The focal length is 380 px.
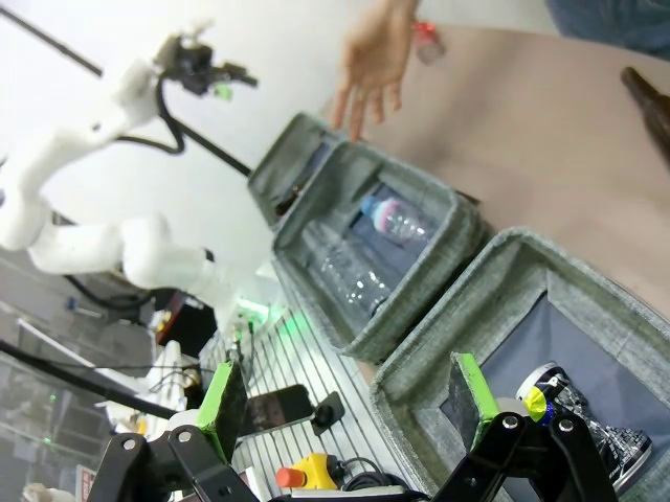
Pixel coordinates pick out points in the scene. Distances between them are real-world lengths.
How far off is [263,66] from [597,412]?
1371 mm

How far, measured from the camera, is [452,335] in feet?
1.166

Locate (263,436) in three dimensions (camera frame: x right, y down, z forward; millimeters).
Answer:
(-160, 395, 771)

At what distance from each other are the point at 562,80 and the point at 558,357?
0.391m

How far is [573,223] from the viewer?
1.178ft

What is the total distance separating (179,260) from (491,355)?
28.33 inches

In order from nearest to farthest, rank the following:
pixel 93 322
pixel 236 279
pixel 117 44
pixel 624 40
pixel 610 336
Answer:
pixel 610 336 → pixel 624 40 → pixel 236 279 → pixel 117 44 → pixel 93 322

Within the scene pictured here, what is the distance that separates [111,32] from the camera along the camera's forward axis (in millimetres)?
1019

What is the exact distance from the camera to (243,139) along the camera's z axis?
134.9cm

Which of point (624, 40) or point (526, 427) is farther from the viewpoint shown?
point (624, 40)

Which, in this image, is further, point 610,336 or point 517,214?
point 517,214

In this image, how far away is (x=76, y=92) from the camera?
3.612 feet

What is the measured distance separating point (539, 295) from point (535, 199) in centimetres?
12.9

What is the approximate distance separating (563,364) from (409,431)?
0.163 meters

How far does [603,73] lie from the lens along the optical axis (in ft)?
1.269

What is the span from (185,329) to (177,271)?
1.542m

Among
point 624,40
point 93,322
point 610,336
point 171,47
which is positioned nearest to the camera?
point 610,336

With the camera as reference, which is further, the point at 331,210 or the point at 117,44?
the point at 117,44

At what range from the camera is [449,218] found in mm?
368

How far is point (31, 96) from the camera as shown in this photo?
1.049 meters

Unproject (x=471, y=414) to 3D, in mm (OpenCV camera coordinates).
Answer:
(42, 48, 105)

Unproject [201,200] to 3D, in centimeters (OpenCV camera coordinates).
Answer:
(-53.5, -23.2, 145.0)

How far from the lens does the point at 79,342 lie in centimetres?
321.5
